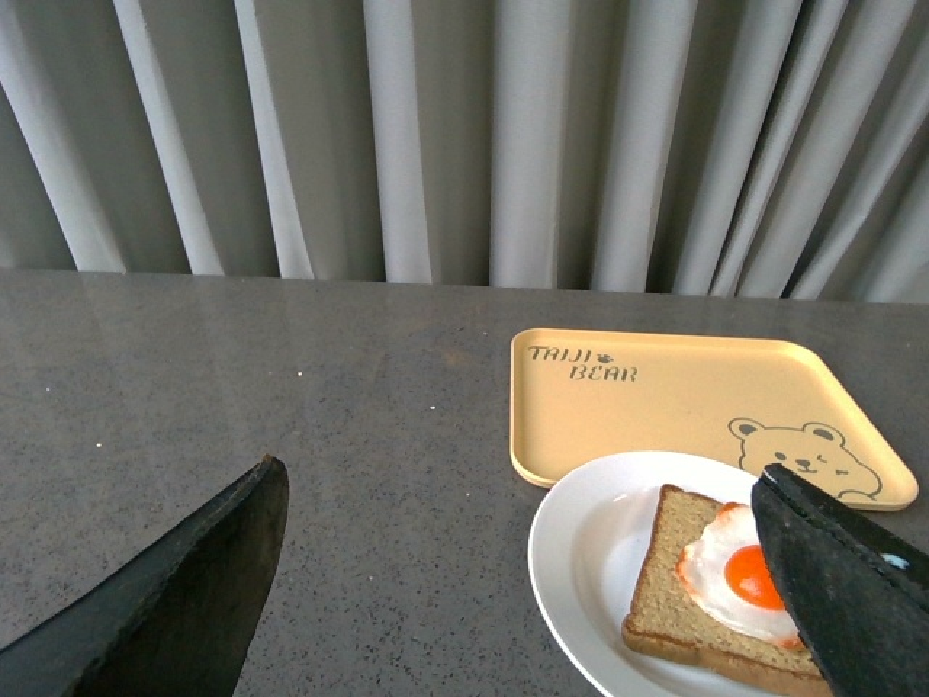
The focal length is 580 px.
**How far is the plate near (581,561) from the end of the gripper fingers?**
0.289 m

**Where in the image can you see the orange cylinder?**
This photo doesn't show any orange cylinder.

